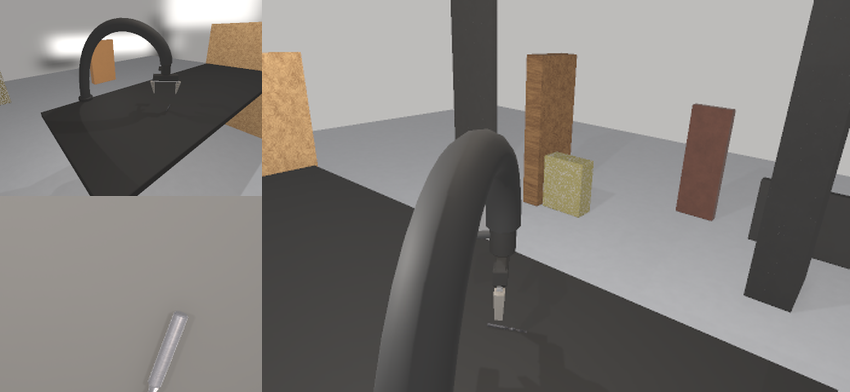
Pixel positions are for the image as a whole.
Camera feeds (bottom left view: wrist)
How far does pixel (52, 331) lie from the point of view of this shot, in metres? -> Depth: 0.193 m.
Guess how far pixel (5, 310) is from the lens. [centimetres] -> I'd say 18.7 cm.
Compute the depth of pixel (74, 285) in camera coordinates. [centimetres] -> The depth is 18.8 cm.
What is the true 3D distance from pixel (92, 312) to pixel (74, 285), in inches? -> They're about 0.6 in apart.
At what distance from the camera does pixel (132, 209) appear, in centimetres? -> That's 18.0 cm.
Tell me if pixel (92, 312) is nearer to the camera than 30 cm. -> yes
